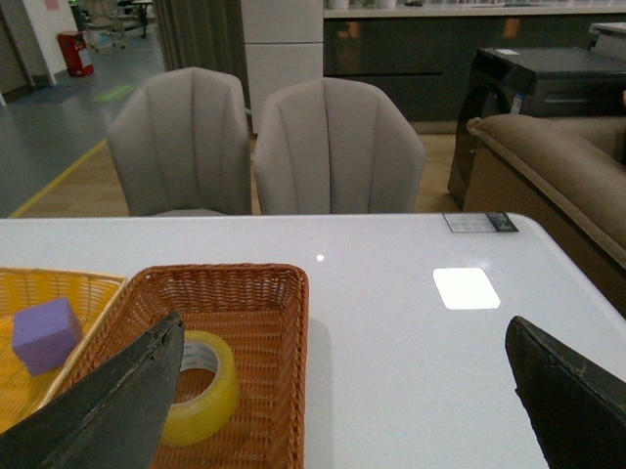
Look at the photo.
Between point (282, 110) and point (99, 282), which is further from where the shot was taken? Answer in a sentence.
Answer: Point (282, 110) is further.
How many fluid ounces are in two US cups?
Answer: There are 16 US fluid ounces in two US cups.
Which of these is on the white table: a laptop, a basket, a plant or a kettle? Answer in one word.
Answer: Basket
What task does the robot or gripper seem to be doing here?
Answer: Sorting items between baskets
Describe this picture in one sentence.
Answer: A gripper's two dark fingers reach over a white table holding a brown basket with a pale yellow ring in it, a yellow container with a purple block, and a small white square, with two grey chairs behind.
